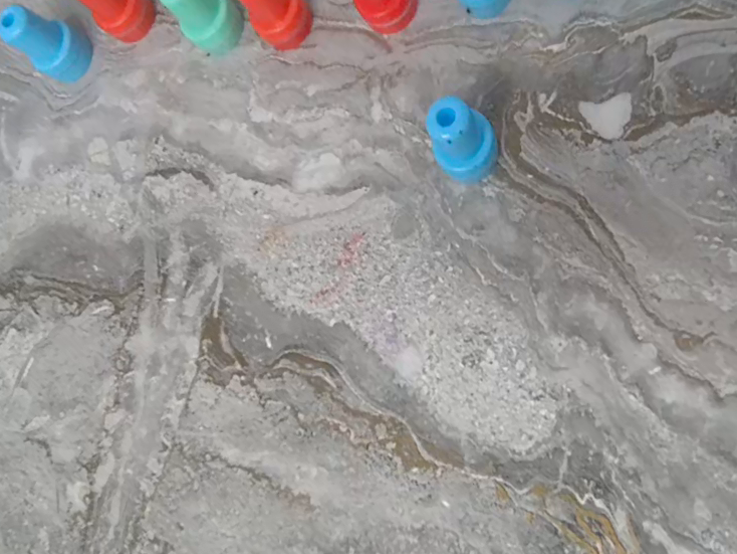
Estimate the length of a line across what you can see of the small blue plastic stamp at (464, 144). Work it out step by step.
Real span: about 3.6 cm
Edge pixels: (452, 96), (474, 182)
Span in the image = sqrt((474 - 452)^2 + (182 - 96)^2) = 89 px
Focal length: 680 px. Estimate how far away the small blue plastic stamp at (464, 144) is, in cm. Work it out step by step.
Distance = focal length * real span / span in the image = 680 * 3.6 / 89 = 27.5 cm
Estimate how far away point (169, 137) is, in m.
0.331
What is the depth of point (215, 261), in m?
0.312
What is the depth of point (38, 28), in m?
0.326
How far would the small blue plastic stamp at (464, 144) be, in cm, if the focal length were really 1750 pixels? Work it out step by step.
Distance = focal length * real span / span in the image = 1750 * 3.6 / 89 = 70.8 cm
